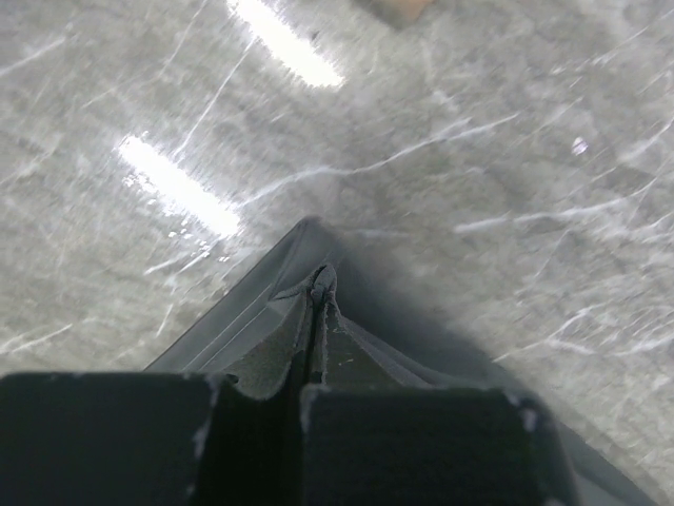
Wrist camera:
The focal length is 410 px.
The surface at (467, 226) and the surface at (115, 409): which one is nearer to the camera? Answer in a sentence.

The nearer one is the surface at (115, 409).

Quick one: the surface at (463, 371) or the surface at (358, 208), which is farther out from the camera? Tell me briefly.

the surface at (463, 371)

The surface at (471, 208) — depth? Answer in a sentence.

I'd estimate 0.19 meters.

